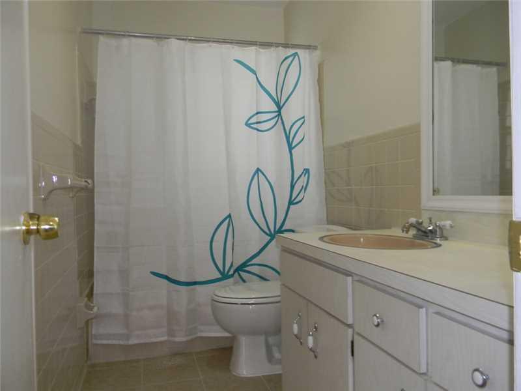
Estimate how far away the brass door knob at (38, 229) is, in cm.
84.6
